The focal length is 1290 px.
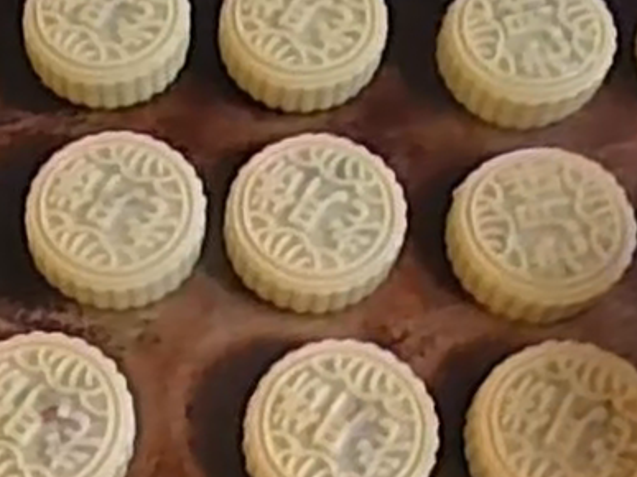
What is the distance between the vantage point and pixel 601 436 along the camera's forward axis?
0.486m

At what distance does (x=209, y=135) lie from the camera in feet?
1.840

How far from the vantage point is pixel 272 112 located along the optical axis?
57.2cm

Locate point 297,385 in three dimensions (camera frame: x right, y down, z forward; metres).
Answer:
(-0.008, 0.056, 0.485)

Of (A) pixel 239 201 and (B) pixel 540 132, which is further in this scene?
(B) pixel 540 132

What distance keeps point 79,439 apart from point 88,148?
0.412ft

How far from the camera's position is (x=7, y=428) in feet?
1.519

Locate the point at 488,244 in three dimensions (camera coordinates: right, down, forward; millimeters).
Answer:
(67, 3, 526)

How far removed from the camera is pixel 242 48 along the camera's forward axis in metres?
0.562

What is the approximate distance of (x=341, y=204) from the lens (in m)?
0.523

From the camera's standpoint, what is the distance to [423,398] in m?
0.491

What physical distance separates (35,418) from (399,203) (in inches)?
6.70

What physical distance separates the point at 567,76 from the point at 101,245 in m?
0.212

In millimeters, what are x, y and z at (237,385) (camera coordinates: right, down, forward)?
(-32, 58, 508)

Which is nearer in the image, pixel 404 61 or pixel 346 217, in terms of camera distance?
pixel 346 217

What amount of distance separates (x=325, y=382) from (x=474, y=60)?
0.540 feet

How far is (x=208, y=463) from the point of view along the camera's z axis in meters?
0.493

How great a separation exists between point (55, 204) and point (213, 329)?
0.081 metres

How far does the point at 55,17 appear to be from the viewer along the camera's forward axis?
0.553m

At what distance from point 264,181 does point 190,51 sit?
0.085m
